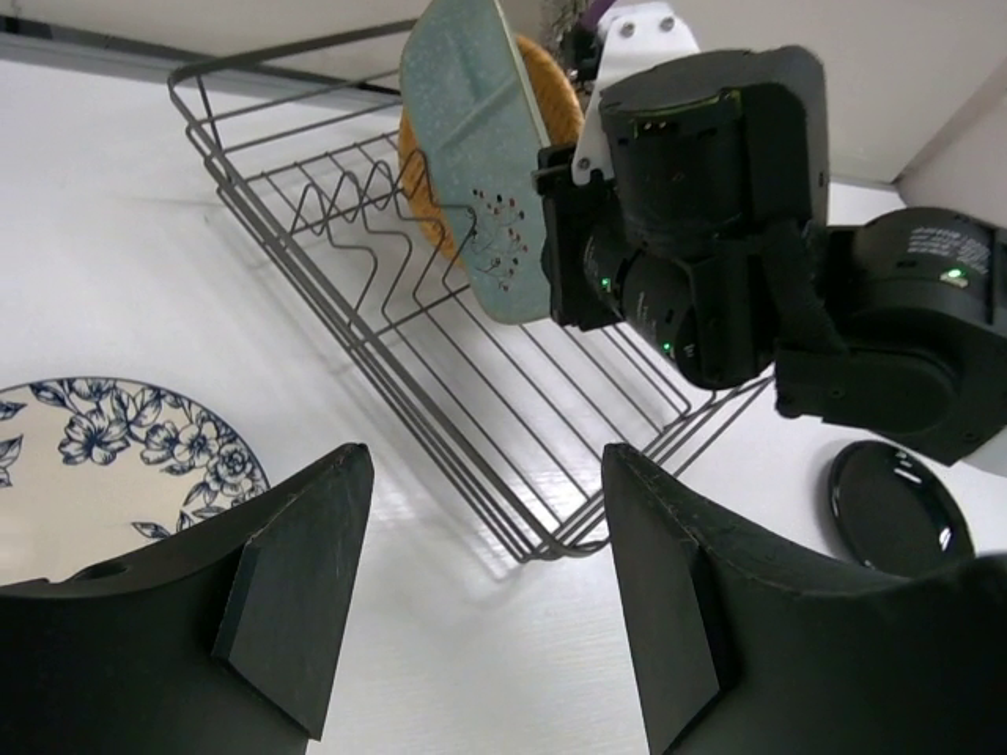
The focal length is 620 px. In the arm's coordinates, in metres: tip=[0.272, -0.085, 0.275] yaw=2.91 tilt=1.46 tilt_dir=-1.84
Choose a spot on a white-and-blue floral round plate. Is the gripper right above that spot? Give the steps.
White-and-blue floral round plate: at (112, 472)
Spot straight below the gripper: (365, 641)
Gap right in the image: about -0.158 m
Gap up in the image: about 0.084 m
Image right, in the arm's axes = (cos(yaw), sin(yaw)) = (cos(2.91), sin(2.91)) = (-0.973, 0.230)
Image up, in the arm's axes = (-sin(yaw), cos(yaw)) = (-0.230, -0.973)
Move = gap right * image right + gap up * image up = -0.158 * (-0.973, 0.230) + 0.084 * (-0.230, -0.973) = (0.134, -0.118) m
Goal = tip + move = (0.272, -0.085) + (0.134, -0.118) = (0.406, -0.203) m
Distance to move = sqrt(0.134^2 + (-0.118)^2) = 0.179 m
Lined up (within 0.02 m)? 0.179 >= 0.02, so no
